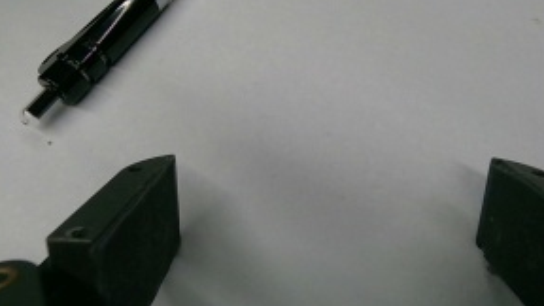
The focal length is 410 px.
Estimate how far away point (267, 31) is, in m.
0.137
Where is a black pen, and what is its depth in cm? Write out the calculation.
Position in the image: (82, 59)
Endpoints: (113, 2), (143, 31)
Size in pixels = √((143 - 113)² + (31 - 2)²) = 42 px
Physical size ≈ 1.3 cm
Distance = focal length × physical size / size in pixels = 410 × 1.3 / 42 = 12.7 cm
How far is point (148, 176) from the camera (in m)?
0.077
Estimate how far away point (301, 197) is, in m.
0.108
